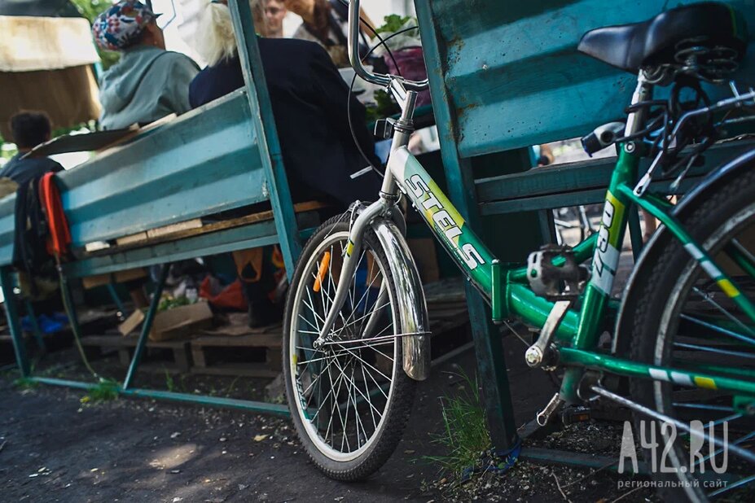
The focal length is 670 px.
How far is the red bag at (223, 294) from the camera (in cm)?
513.7
